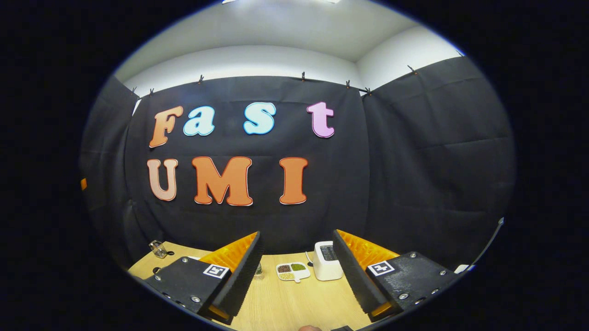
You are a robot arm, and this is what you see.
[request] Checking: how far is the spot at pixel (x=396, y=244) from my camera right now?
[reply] Approx. 62.5 centimetres.
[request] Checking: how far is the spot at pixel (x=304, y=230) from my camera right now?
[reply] Approx. 86.1 centimetres.
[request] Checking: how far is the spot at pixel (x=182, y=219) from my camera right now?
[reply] Approx. 66.2 centimetres.
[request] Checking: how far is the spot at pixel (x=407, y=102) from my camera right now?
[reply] Approx. 65.6 centimetres.
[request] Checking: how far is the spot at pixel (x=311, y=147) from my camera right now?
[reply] Approx. 89.3 centimetres.
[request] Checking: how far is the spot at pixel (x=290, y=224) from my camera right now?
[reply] Approx. 84.3 centimetres.
